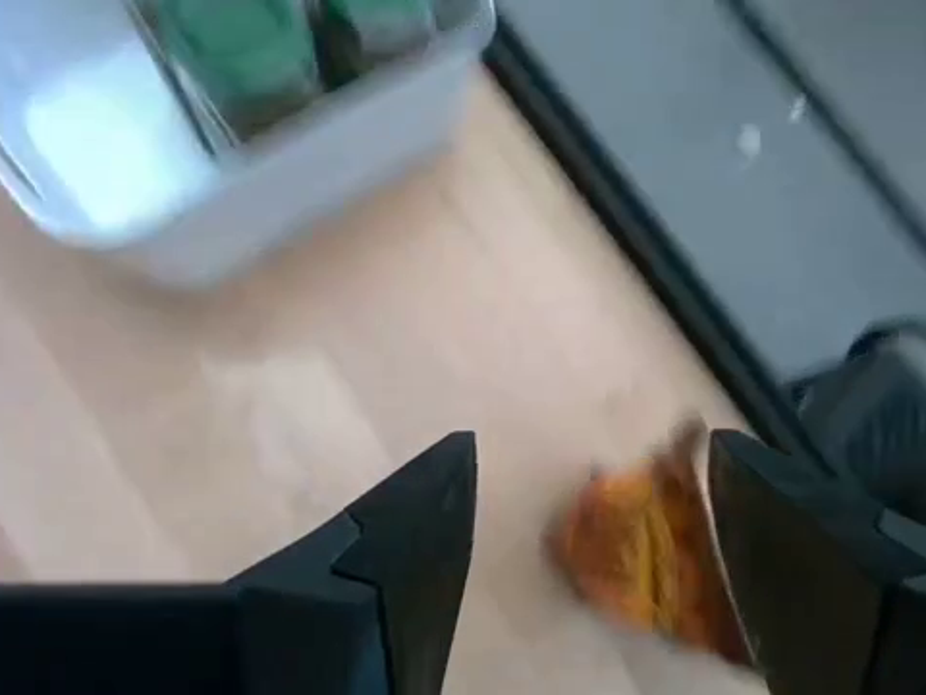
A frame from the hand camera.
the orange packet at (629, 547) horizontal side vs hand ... right
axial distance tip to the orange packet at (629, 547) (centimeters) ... 8.0
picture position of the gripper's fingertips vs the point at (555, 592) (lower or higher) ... higher
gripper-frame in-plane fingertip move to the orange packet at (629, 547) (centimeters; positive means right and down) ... [2.2, 8.2]
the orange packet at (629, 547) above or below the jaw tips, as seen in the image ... below
